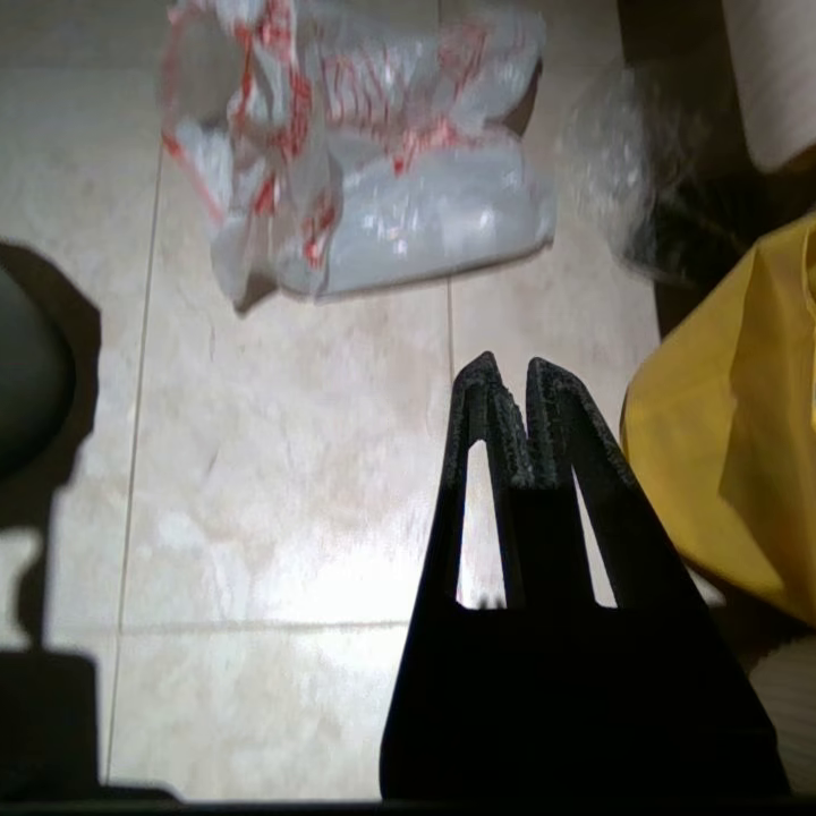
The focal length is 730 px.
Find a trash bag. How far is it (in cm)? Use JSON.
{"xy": [409, 103], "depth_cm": 68.1}
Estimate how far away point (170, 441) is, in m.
0.69
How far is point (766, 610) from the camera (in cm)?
69.6
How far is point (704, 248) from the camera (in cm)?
71.7
